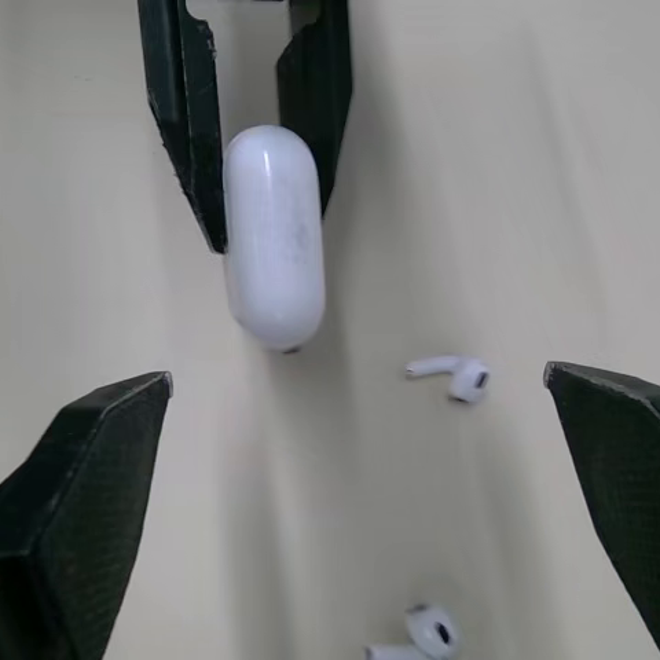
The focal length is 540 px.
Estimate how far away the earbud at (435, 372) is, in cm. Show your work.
Actual size ~ 3.0 cm
Edge pixels: (407, 366), (485, 383)
Size in pixels = sqrt((485 - 407)**2 + (383 - 366)**2) = 80 px
Depth = focal length * actual size / size in pixels = 540 * 3.0 / 80 = 20.2 cm
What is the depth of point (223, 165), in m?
0.120
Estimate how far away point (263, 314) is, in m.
0.112
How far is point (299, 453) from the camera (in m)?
0.191
